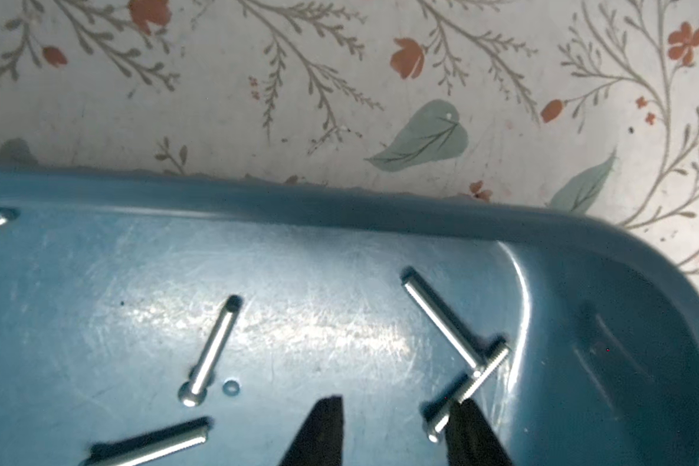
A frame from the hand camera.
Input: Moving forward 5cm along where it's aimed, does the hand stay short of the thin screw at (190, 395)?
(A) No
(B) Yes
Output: A
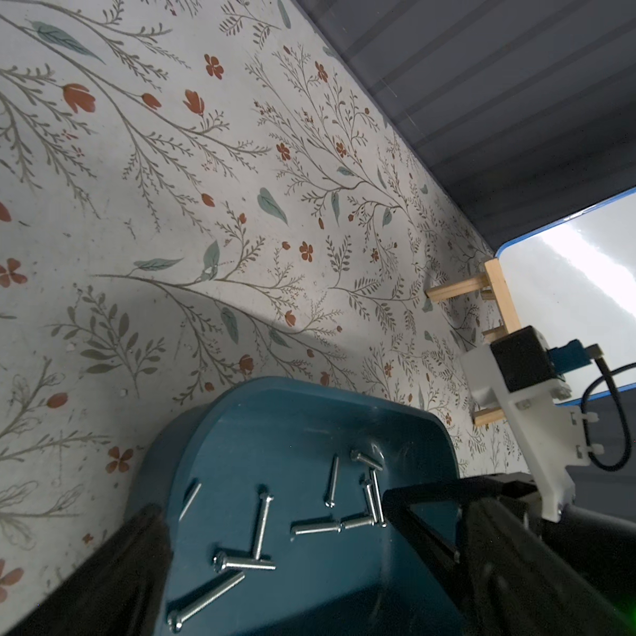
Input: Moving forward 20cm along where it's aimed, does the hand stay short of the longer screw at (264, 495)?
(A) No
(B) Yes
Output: A
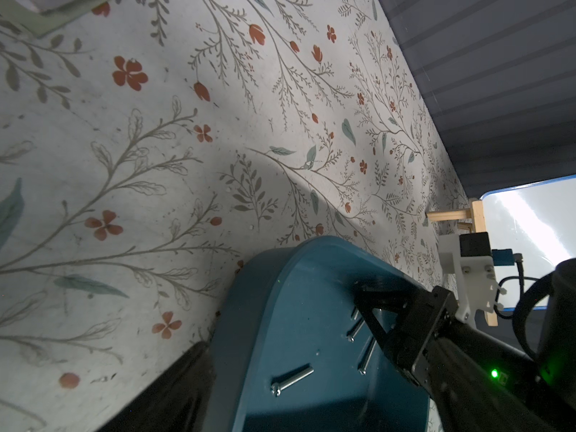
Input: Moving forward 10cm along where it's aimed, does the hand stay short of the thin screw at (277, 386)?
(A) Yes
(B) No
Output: B
